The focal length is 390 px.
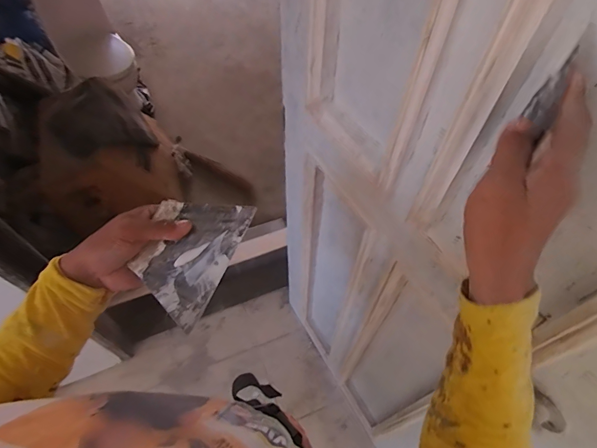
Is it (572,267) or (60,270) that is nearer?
(572,267)

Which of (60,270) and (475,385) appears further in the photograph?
(60,270)

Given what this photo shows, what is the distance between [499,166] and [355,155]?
36.4cm

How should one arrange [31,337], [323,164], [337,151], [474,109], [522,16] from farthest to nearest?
[323,164] > [337,151] > [31,337] > [474,109] > [522,16]

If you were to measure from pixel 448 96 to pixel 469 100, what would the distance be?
2.26 inches

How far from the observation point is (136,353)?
5.082 feet

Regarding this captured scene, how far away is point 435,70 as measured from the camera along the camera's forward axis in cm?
37.7

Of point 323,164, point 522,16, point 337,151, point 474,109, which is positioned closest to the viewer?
point 522,16

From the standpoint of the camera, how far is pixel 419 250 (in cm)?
53.3

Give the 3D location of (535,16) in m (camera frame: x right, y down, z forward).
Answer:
(0.167, -0.146, 0.268)

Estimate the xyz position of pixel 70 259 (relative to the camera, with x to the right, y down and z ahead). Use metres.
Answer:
(-0.236, 0.037, 0.406)

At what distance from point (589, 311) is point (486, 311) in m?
0.127

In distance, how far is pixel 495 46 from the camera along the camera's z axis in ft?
0.976

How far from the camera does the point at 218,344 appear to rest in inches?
64.32

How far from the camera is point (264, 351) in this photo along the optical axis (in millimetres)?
1645

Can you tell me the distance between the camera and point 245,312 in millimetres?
1699

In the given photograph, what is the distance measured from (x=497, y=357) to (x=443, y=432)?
89mm

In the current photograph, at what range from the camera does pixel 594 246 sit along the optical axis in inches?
13.07

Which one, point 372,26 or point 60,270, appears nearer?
point 60,270

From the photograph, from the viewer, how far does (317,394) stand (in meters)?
1.554

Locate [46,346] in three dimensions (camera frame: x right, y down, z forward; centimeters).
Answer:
(-25.4, 12.3, 39.6)

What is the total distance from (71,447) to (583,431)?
49.9 cm

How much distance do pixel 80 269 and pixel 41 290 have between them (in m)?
0.039
